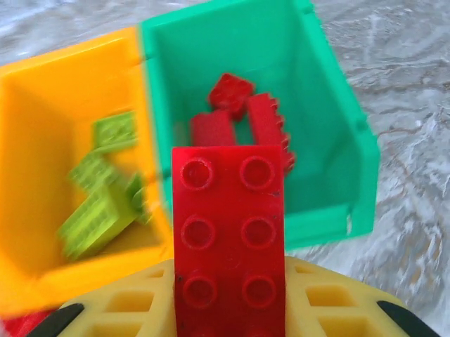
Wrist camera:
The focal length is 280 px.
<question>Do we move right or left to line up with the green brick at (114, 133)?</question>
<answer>left</answer>
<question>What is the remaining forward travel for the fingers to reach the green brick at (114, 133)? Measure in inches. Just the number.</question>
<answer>6.8</answer>
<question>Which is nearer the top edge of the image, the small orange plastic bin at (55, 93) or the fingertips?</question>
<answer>the small orange plastic bin at (55, 93)</answer>
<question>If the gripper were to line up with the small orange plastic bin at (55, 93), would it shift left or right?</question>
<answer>left</answer>
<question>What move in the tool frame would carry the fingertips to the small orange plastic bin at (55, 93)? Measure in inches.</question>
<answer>5.6 left, 1.3 up, 6.4 forward</answer>
